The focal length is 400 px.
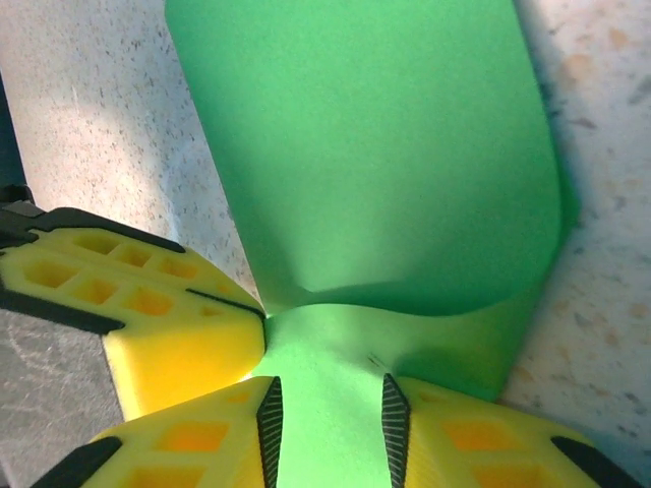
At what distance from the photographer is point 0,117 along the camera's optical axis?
20.57 inches

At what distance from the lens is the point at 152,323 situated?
0.090 meters

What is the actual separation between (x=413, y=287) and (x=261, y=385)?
3.8 cm

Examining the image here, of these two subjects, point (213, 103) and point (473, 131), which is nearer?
point (473, 131)

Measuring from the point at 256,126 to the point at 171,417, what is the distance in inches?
3.12

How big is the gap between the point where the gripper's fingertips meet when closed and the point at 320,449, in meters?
0.041

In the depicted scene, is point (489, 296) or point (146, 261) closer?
point (489, 296)

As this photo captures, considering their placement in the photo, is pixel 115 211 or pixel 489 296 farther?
pixel 115 211

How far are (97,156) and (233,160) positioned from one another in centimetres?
16.6

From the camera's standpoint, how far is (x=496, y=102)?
2.51 inches

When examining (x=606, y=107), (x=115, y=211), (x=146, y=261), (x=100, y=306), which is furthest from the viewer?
(x=115, y=211)

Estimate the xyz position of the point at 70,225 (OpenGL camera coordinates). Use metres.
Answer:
(-0.075, 0.007, -0.116)

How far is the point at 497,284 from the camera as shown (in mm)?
70

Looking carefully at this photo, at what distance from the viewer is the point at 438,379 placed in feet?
0.275

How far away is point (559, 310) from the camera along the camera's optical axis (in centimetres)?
6.5

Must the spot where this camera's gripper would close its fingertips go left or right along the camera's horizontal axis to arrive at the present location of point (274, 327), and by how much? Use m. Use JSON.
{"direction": "left", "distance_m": 0.018}

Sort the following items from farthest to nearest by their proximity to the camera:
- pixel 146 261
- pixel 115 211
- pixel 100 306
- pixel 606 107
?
pixel 115 211 → pixel 146 261 → pixel 100 306 → pixel 606 107

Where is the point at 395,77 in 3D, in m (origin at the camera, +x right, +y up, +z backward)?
(0.013, 0.033, -0.077)

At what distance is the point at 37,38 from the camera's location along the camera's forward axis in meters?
0.298

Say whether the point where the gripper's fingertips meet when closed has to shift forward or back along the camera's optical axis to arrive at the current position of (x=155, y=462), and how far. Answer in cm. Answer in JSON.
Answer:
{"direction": "back", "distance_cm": 3.5}

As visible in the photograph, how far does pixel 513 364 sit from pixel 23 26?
1.406ft

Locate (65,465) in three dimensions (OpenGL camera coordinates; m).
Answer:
(-0.038, -0.031, -0.057)

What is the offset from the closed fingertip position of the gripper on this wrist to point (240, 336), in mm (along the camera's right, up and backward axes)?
(-24, 11, -13)

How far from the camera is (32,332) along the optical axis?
0.079 m

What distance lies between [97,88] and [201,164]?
0.399 feet

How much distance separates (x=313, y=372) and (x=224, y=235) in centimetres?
6.0

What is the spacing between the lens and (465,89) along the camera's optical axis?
67 millimetres
